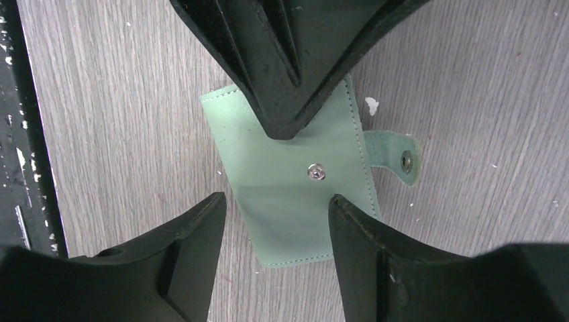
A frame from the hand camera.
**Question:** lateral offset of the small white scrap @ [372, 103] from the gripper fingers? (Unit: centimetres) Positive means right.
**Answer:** 5.3

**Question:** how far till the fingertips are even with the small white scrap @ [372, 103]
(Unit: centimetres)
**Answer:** 4.5

